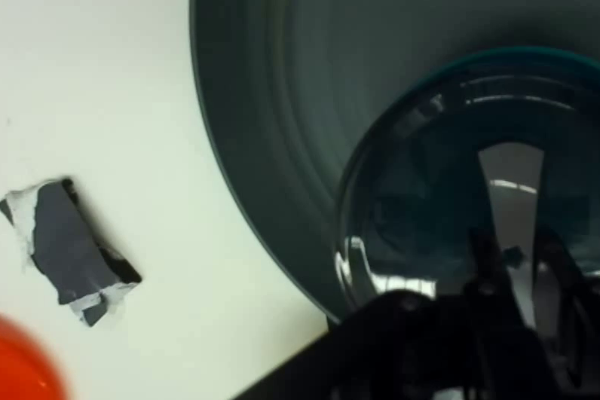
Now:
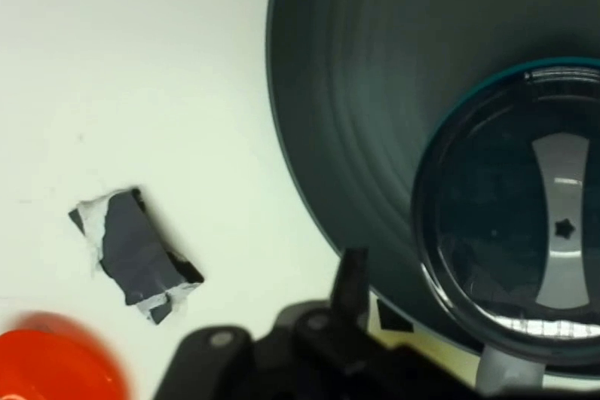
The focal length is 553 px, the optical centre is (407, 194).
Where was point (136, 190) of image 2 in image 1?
[67, 180]
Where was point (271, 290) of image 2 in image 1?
[214, 294]
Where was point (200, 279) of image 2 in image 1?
[138, 279]
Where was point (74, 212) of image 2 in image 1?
[2, 202]
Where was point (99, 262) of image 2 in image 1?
[31, 257]
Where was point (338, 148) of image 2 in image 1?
[277, 145]
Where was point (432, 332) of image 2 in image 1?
hidden
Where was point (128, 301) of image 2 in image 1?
[61, 300]
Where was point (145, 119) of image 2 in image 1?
[76, 105]
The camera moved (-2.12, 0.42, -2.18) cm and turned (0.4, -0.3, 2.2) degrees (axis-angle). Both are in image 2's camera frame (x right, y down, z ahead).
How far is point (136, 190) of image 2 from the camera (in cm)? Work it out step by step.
Same point in image 1: (67, 180)
Lens distortion: small
With the camera's turn undone = (67, 180) rotated by (-0.4, 0.3, -2.2) degrees = (71, 197)
Parallax in x = 71 − 136 = -65 px
Pixels from centre = 71 − 407 = -336 px
Depth = (focal length × move right − pixels from centre × move ahead) / parallax = (553 × (-2.12) − (-336) × (-2.18)) / (-65) = (-1172.36 − 732.48) / (-65) = -1904.84 / (-65) = 29.3 cm
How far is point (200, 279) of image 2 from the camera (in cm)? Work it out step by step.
Same point in image 1: (138, 279)
Lens distortion: small
With the camera's turn undone = (138, 279) rotated by (-0.4, 0.3, -2.2) degrees = (145, 293)
Parallax in x = 145 − 200 = -55 px
Pixels from centre = 145 − 407 = -262 px
Depth = (focal length × move right − pixels from centre × move ahead) / parallax = (553 × (-2.12) − (-262) × (-2.18)) / (-55) = (-1172.36 − 571.16) / (-55) = -1743.52 / (-55) = 31.7 cm
